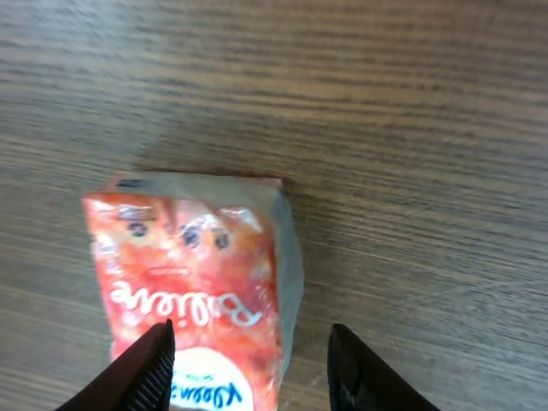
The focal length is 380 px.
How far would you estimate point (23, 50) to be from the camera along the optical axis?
0.12m

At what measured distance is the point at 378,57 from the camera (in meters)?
0.10

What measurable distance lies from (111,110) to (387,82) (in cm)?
8.3

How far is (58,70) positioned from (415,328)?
0.14m

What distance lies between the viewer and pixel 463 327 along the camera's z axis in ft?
0.41

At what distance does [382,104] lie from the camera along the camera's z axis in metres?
0.10

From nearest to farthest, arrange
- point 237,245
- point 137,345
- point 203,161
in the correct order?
point 137,345 < point 237,245 < point 203,161

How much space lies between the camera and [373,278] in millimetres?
124

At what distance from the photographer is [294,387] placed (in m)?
0.14

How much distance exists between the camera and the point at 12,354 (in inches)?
6.49

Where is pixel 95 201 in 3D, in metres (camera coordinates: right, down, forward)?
(-0.049, -0.001, 0.102)

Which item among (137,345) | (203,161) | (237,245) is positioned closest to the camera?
(137,345)

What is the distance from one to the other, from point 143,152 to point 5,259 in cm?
8.0

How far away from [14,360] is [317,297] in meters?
0.14

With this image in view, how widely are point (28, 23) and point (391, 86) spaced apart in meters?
0.11

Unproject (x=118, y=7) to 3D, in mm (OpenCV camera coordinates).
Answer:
(-45, -57, 106)

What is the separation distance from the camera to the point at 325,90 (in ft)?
0.35

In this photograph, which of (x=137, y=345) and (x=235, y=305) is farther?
(x=235, y=305)

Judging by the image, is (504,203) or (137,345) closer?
(137,345)

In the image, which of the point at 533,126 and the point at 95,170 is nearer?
the point at 533,126

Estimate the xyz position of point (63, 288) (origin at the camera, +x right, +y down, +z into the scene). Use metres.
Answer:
(-0.084, 0.033, 0.146)

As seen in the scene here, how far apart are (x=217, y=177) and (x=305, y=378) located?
82 millimetres

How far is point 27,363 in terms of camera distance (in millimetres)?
165
